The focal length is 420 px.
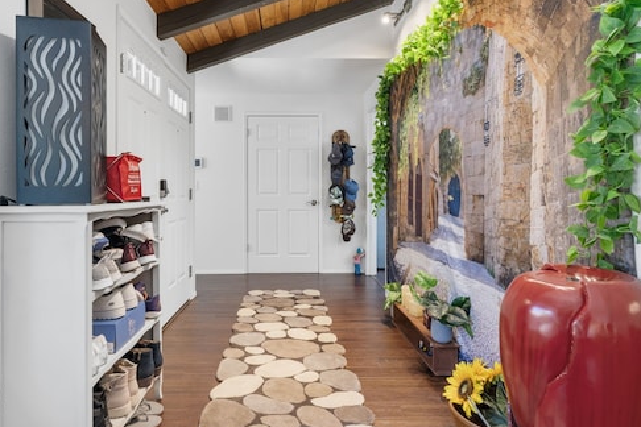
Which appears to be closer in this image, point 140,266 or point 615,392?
point 615,392

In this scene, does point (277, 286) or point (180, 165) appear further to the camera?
point (277, 286)

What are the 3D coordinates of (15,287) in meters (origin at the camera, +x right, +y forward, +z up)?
(-0.99, 1.32, -0.24)

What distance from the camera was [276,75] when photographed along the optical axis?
14.6 ft

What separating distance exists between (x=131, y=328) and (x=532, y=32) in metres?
1.99

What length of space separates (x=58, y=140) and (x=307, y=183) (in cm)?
401

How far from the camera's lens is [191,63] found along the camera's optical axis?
12.5ft

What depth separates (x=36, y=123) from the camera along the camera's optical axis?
1366 mm

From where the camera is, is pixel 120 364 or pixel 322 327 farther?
pixel 322 327

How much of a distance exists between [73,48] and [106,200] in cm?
58

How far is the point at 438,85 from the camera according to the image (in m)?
2.66

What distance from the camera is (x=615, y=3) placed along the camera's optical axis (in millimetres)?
1146

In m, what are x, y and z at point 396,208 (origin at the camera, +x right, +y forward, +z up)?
(0.64, 3.72, 0.05)

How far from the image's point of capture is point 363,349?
286 centimetres

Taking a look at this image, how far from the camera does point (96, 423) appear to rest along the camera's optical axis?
4.94ft

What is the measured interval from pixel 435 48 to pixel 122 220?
2.07m

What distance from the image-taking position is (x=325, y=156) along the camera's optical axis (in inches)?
210

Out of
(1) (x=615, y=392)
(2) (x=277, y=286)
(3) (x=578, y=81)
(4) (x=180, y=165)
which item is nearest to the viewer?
(1) (x=615, y=392)

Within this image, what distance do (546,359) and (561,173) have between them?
69cm

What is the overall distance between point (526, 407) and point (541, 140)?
3.07ft

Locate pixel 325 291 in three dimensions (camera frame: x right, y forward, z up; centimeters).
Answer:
(4, 440, -79)

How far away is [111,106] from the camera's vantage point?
87.8 inches

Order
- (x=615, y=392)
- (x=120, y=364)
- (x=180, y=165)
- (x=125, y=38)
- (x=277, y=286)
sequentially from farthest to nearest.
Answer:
(x=277, y=286)
(x=180, y=165)
(x=125, y=38)
(x=120, y=364)
(x=615, y=392)
